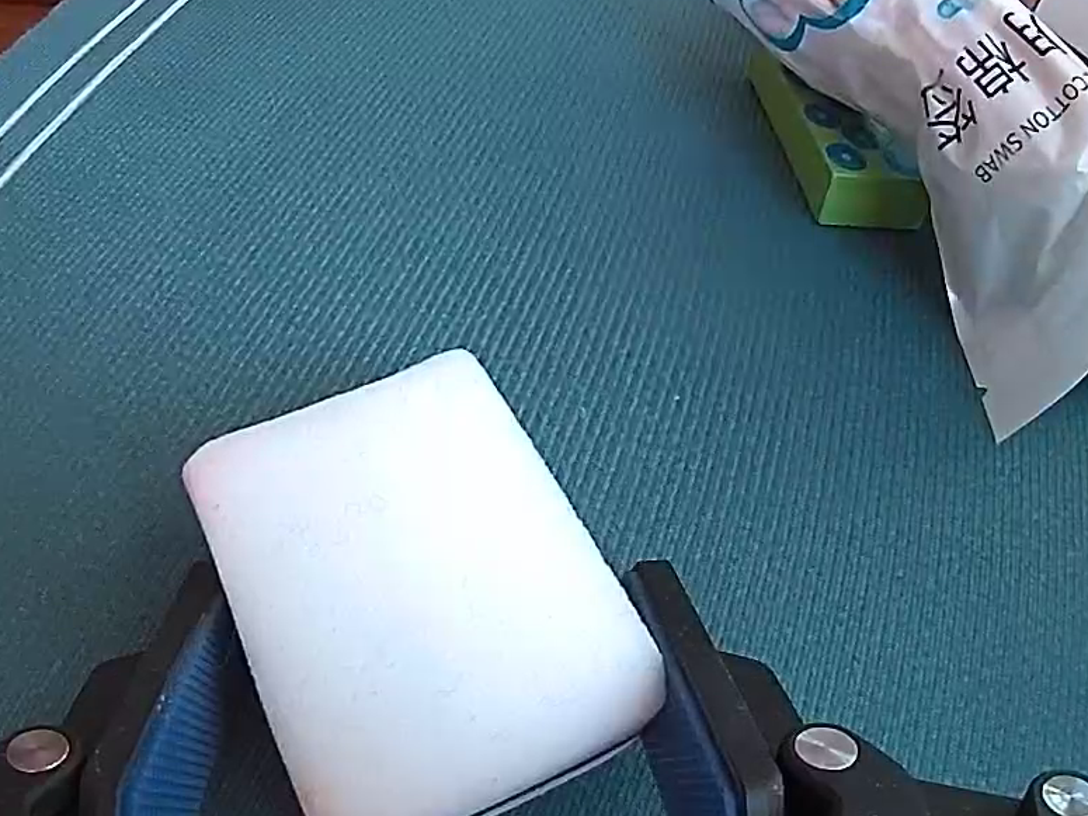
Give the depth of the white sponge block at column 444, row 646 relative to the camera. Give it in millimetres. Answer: About 95 millimetres
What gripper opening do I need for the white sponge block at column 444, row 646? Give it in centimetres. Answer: About 4.3 centimetres
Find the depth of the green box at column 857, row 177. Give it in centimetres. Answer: About 17.2 centimetres
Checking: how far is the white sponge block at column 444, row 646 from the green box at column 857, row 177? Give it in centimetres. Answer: About 14.0 centimetres
